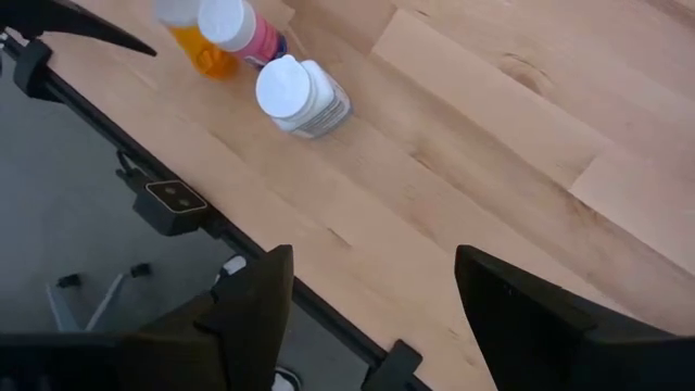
For the spot at pixel (153, 260) versus the spot at pixel (392, 327), closer to the camera is the spot at pixel (392, 327).
The depth of the spot at pixel (502, 65) is 271 mm.
The distance from the spot at pixel (43, 216) to the spot at pixel (426, 324) is 1852 mm.
A straight line from the spot at pixel (548, 261) to the spot at pixel (502, 65) would be 155 mm long.
